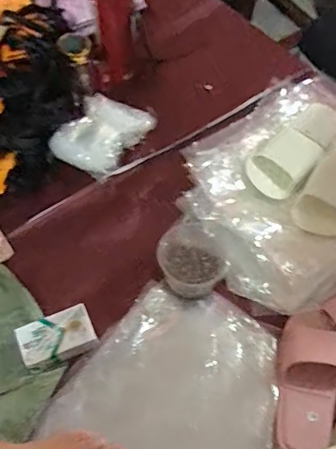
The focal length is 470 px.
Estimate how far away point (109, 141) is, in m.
0.871
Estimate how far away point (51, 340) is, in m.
0.698
